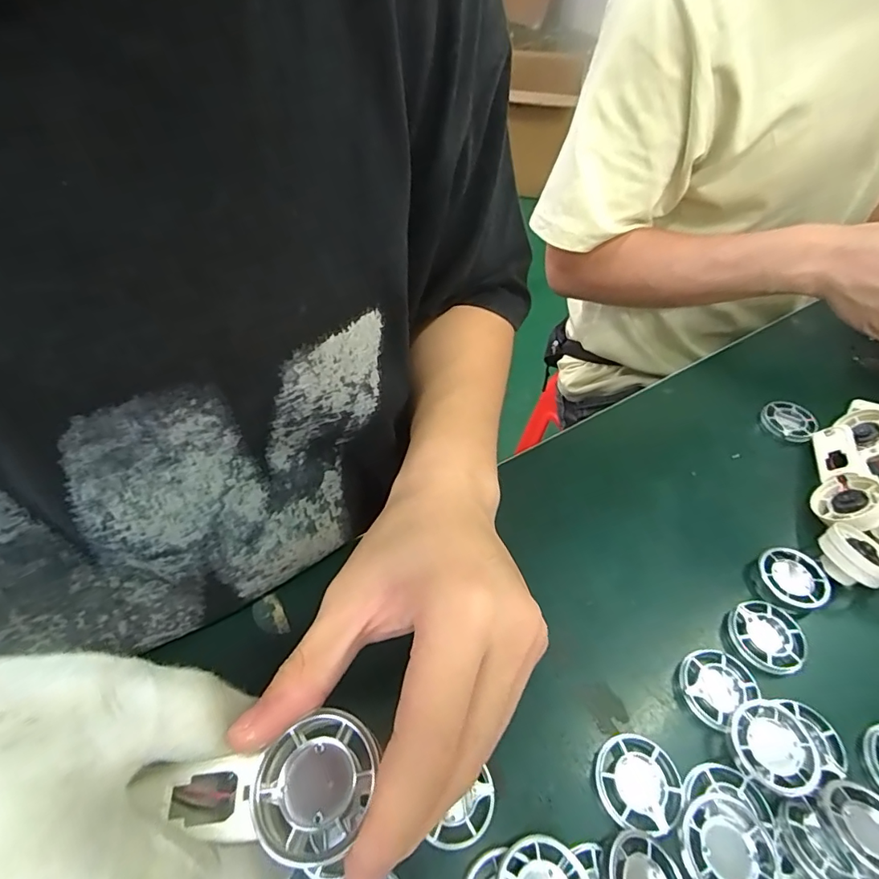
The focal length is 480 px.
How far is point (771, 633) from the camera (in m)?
0.275
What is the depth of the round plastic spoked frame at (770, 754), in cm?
23.7
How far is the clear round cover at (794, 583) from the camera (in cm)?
30.1
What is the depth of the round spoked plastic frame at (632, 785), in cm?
23.1
